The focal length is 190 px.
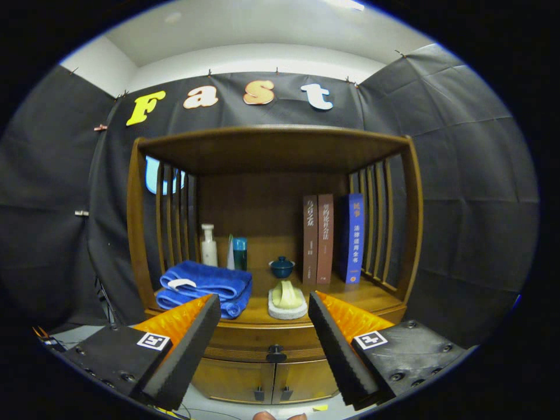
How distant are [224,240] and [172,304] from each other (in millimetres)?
344

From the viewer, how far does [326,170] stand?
0.595m

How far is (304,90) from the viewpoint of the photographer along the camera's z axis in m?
1.024

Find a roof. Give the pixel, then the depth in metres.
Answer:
(272, 146), 0.360 metres

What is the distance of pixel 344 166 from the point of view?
1.729 ft

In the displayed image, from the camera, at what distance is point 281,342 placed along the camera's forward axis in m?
0.276

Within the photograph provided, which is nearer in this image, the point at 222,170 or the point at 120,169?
the point at 222,170

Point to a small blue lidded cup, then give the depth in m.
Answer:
(281, 267), 0.502 m

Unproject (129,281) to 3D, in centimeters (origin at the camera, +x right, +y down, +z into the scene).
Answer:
(-97.3, 52.9, 87.4)

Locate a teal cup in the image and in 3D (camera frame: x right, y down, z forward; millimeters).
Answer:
[240, 252], at (-106, 129, 490)

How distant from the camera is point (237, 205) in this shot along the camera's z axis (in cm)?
61.8

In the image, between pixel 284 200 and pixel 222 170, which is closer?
pixel 222 170

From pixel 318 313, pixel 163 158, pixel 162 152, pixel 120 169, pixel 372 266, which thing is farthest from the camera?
pixel 120 169

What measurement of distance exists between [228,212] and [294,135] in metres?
0.399

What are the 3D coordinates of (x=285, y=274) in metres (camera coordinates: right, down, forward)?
(0.018, 0.209, 0.514)

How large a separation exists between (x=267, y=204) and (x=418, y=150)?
0.824m

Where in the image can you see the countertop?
[354,300]

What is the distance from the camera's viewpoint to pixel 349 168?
0.544 metres

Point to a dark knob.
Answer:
[276, 353]

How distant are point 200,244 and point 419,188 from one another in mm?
643

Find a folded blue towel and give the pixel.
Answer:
(205, 286)

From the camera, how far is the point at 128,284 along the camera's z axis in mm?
870

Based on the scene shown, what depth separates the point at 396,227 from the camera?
855 millimetres
